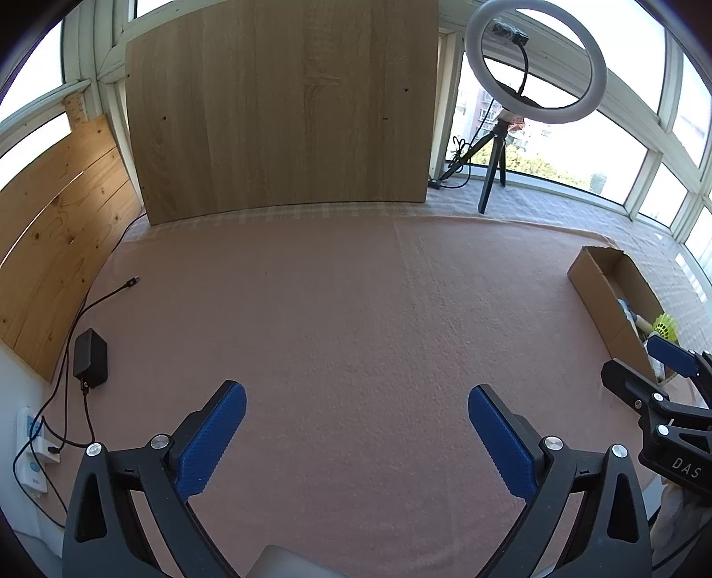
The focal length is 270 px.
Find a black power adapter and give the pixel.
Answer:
[90, 358]

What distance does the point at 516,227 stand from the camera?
44.3 cm

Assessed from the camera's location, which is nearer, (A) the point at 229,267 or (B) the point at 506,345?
(B) the point at 506,345

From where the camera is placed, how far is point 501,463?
70 mm

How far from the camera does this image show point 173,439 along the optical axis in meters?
0.06

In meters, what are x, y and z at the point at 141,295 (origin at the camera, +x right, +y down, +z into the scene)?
(-0.322, -0.013, 0.316)

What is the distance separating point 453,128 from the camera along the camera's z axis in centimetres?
47.0

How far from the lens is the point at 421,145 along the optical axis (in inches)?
15.79

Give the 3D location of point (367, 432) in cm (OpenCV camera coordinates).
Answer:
(0.9, 11.6, 22.8)

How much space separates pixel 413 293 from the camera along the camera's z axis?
0.33 metres

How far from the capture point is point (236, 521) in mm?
165

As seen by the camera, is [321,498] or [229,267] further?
[229,267]

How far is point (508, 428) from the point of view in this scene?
7.1 cm

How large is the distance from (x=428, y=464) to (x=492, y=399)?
16.4 cm

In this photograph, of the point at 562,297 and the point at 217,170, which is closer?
the point at 562,297

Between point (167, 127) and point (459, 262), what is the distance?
0.54 metres

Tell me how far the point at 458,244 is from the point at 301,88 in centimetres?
35.0

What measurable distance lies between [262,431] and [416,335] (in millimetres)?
187
